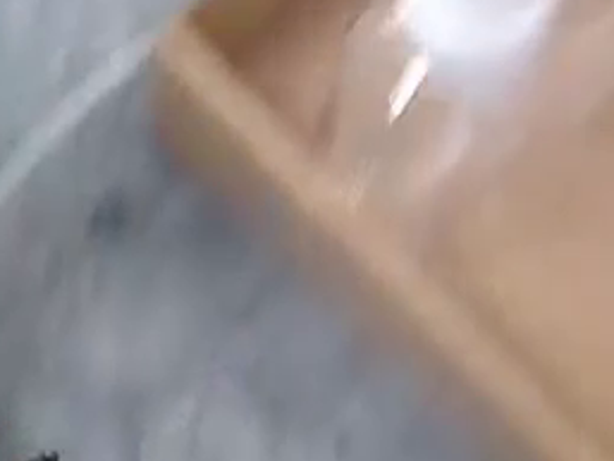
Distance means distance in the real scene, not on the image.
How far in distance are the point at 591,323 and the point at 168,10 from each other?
0.572 feet

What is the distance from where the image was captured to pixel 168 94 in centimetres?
32.7

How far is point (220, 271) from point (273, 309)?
21mm

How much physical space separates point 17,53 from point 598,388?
0.22 m

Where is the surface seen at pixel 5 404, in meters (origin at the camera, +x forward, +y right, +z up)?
(0.322, -0.093, -0.054)

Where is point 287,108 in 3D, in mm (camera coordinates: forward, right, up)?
(366, -7, 41)

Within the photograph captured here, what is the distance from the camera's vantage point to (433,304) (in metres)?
0.30

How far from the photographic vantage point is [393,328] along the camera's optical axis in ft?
1.05

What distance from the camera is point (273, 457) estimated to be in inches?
12.83

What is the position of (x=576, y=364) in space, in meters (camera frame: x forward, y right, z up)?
(0.356, 0.086, -0.043)

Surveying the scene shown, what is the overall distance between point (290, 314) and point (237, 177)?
46 millimetres

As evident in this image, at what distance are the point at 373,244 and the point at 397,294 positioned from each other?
17mm

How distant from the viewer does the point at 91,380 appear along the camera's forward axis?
1.073ft

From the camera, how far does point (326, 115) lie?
350 mm

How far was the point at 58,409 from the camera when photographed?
32.3 centimetres

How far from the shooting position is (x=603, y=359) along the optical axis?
14.11 inches

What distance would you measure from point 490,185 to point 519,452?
3.53 inches

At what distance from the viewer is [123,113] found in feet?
1.16
